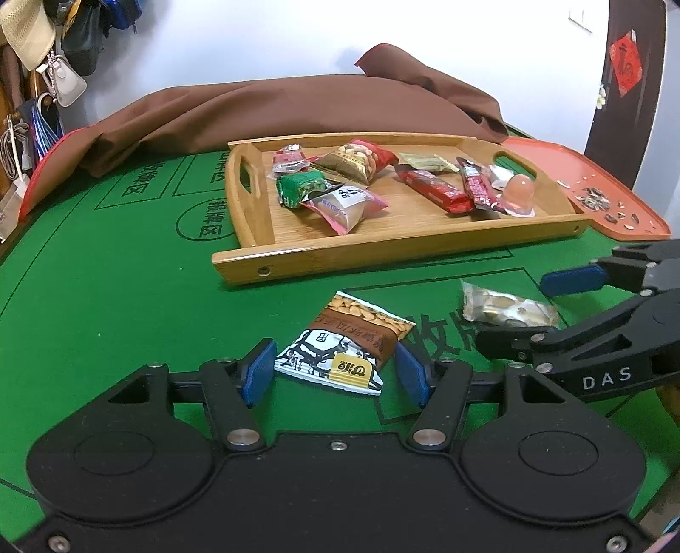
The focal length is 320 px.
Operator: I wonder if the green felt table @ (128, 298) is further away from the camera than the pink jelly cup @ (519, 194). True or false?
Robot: false
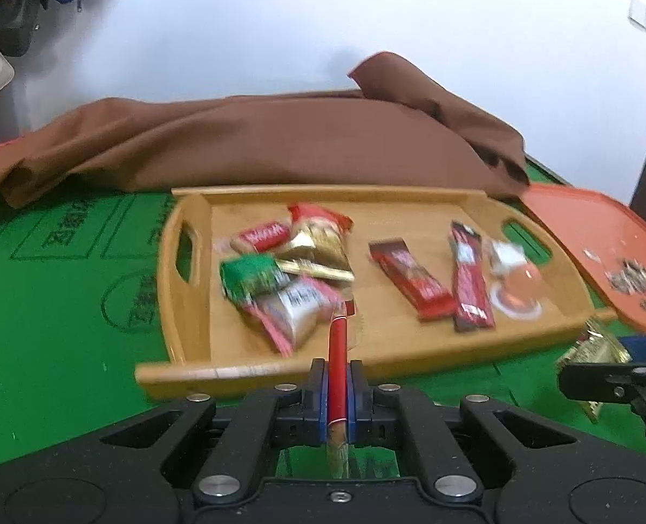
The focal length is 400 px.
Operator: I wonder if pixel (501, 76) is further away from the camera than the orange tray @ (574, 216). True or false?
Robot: true
